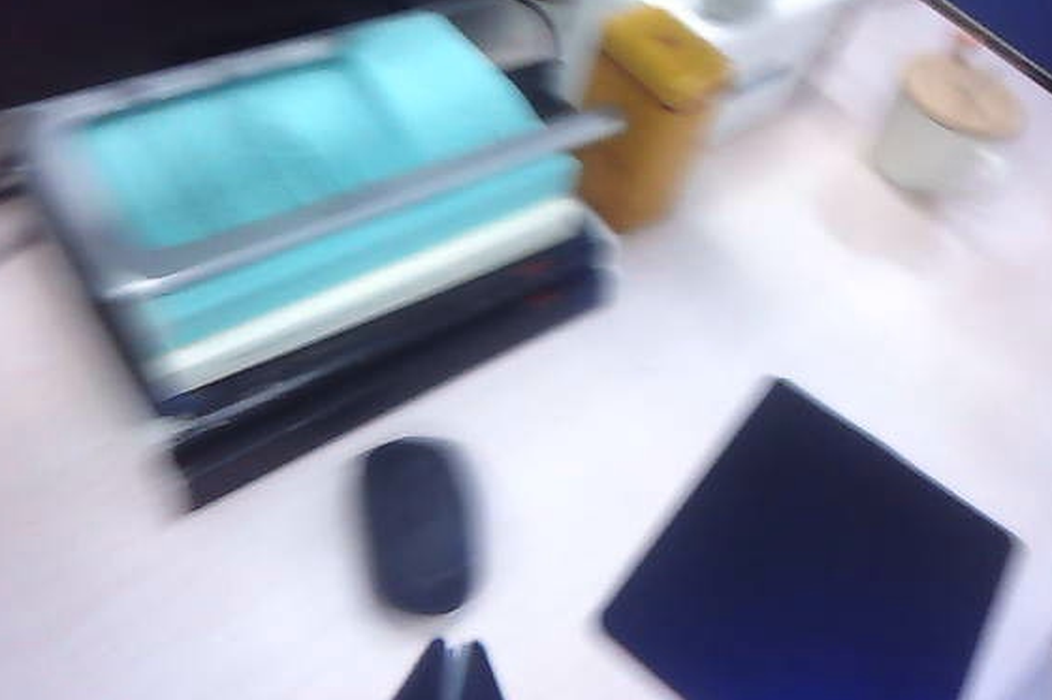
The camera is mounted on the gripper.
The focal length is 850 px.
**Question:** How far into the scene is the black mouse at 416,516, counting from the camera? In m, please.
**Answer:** I'd estimate 0.426 m.

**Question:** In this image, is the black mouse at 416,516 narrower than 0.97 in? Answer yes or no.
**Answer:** no

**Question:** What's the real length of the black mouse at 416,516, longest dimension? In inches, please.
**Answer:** Roughly 3.6 in at its longest.

